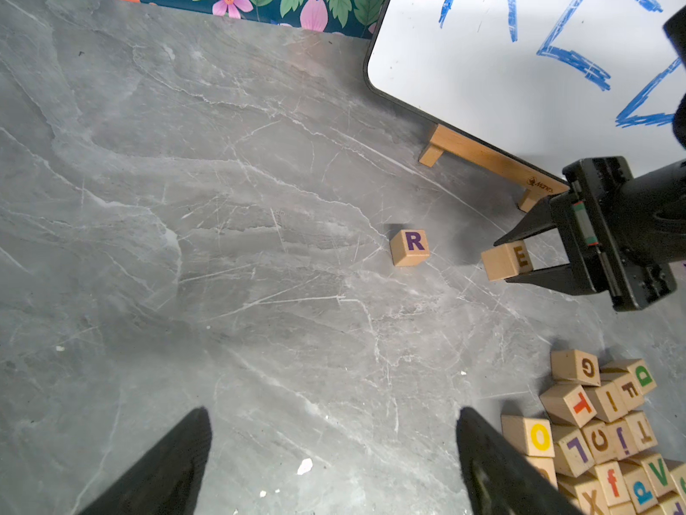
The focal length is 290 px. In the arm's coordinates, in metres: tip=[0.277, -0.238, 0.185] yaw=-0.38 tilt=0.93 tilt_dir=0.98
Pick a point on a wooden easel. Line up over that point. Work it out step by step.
Wooden easel: at (542, 185)
Going straight down, the gripper lands at: (285, 410)
Error right in the image: about 0.297 m
Error up in the image: about 0.234 m
Image right, in the arm's axes = (cos(yaw), sin(yaw)) = (cos(-0.38), sin(-0.38)) = (0.929, -0.371)
Image up, in the arm's axes = (-sin(yaw), cos(yaw)) = (0.371, 0.929)
Move = error right * image right + error up * image up = 0.297 * (0.929, -0.371) + 0.234 * (0.371, 0.929) = (0.363, 0.107) m
Target = tip + move = (0.277, -0.238) + (0.363, 0.107) = (0.640, -0.131) m
Distance to move = sqrt(0.363^2 + 0.107^2) = 0.378 m
Lined up before the move (within 0.02 m)? 0.378 >= 0.02, so no
